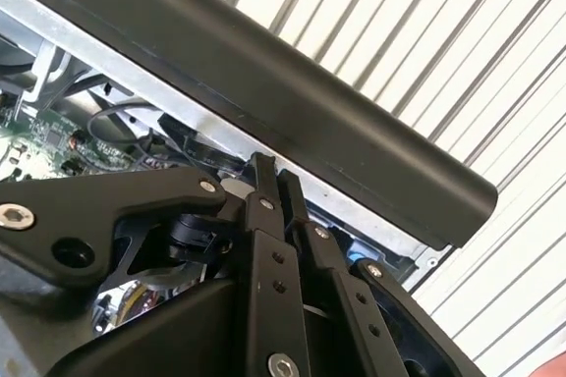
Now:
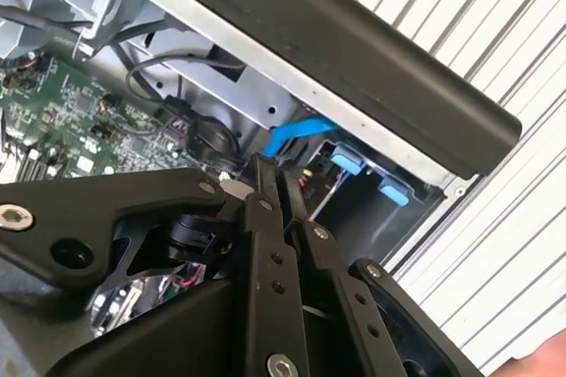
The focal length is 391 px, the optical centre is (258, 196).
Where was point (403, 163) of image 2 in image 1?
[370, 233]
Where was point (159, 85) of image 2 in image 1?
[132, 120]
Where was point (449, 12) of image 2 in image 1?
[431, 46]
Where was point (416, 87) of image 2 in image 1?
[382, 157]
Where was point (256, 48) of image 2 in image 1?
[209, 117]
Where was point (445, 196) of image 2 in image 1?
[417, 267]
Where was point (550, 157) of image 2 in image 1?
[538, 192]
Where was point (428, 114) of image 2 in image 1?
[396, 184]
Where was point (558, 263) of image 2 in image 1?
[548, 297]
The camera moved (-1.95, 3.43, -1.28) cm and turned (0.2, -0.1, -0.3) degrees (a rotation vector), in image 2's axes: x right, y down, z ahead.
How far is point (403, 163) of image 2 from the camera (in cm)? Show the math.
In image 1: (370, 233)
Lens distortion: small
Without the rotation = (370, 233) rotated by (-0.2, 0.1, 0.3) degrees = (371, 235)
Shift in y = 235 - 163 = 72 px
Pixels from centre = 235 - 196 = 39 px
Depth = (focal length · move down - pixels from centre · move ahead) / shift = (391 · 3.43 - 39 · (-1.28)) / 72 = (1341.13 - (-49.92)) / 72 = 1391.05 / 72 = 19.3 cm
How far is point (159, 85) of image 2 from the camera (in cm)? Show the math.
In image 1: (132, 120)
Lens distortion: small
Without the rotation = (132, 120) rotated by (-0.2, 0.1, 0.3) degrees = (133, 121)
Shift in y = 121 - 85 = 36 px
Pixels from centre = 121 - 196 = -75 px
Depth = (focal length · move down - pixels from centre · move ahead) / shift = (391 · 3.43 - (-75) · (-1.28)) / 36 = (1341.13 - 96) / 36 = 1245.13 / 36 = 34.6 cm
